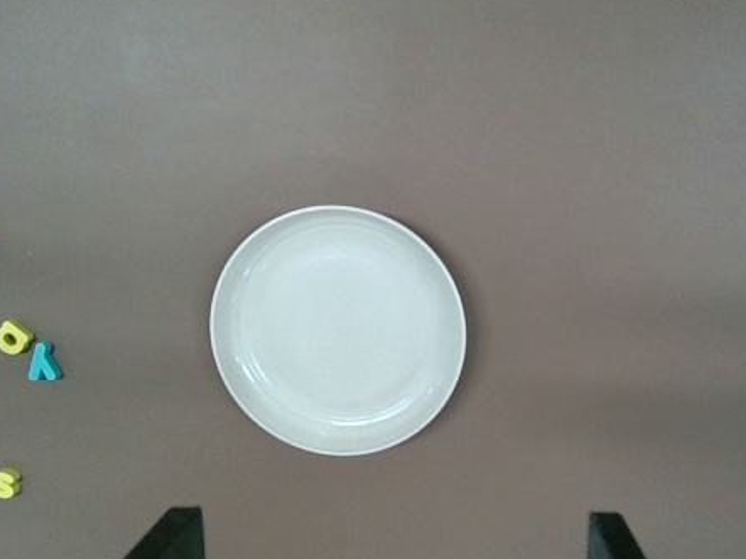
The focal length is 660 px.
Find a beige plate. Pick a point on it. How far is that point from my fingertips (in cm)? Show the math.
Where the fingertips would meet: pixel (401, 526), depth ≈ 16.4 cm
Beige plate: pixel (340, 330), depth ≈ 52.3 cm
Forward = object depth - fingertip depth = 52.3 - 16.4 = 35.9 cm
Right of the fingertips ≈ -7.3 cm
Down from the fingertips ≈ -2.6 cm
Straight-line distance = √(forward² + right² + down²) = √(35.9² + (-7.3)² + (-2.6)²) = 36.7 cm
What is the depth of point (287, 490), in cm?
55.9
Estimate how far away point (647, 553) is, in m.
0.550
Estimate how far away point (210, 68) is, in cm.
49.2
